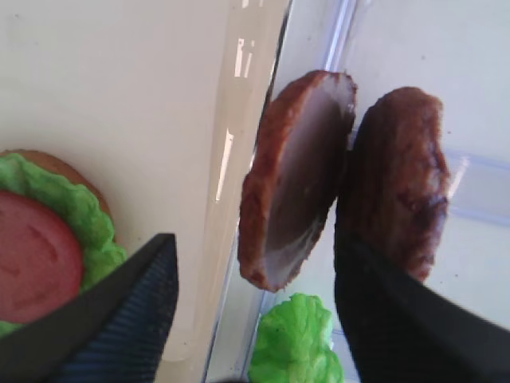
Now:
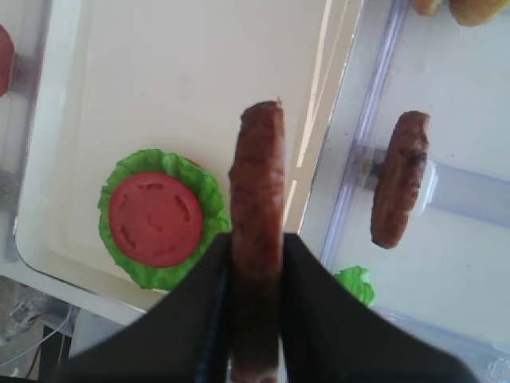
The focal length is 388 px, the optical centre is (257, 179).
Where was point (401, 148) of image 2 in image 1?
[402, 190]
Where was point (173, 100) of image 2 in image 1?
[0, 58]
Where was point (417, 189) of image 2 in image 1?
[429, 266]
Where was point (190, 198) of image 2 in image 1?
[52, 227]
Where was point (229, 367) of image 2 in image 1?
moved
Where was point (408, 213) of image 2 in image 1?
hidden
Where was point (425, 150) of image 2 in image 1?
[445, 192]
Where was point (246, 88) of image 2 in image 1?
[123, 35]
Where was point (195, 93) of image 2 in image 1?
[36, 45]
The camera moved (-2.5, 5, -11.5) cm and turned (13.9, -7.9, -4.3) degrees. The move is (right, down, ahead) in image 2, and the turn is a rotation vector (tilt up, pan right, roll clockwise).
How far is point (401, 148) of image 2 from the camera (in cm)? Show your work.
In image 1: (402, 190)
Lens distortion: small
With the camera's turn undone = (402, 190) rotated by (-13.9, 7.9, 4.3) degrees = (470, 305)
Parallax in y = 305 − 148 = 157 px
Pixels from centre = 305 − 179 = 126 px
Depth = (focal length × move down − pixels from centre × move ahead) ÷ parallax = (388 × 5 − 126 × (-11.5)) ÷ 157 = (1940 − (-1449)) ÷ 157 = 3389 ÷ 157 = 21.6 cm
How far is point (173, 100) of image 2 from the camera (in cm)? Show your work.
In image 1: (0, 58)
Lens distortion: small
With the camera's turn undone = (0, 58) rotated by (-13.9, 7.9, 4.3) degrees = (86, 146)
Parallax in x = 86 − 173 = -87 px
Pixels from centre = 86 − 257 = -171 px
Depth = (focal length × move right − pixels from centre × move ahead) ÷ parallax = (388 × (-2.5) − (-171) × (-11.5)) ÷ (-87) = (-970 − 1966.5) ÷ (-87) = -2936.5 ÷ (-87) = 33.8 cm
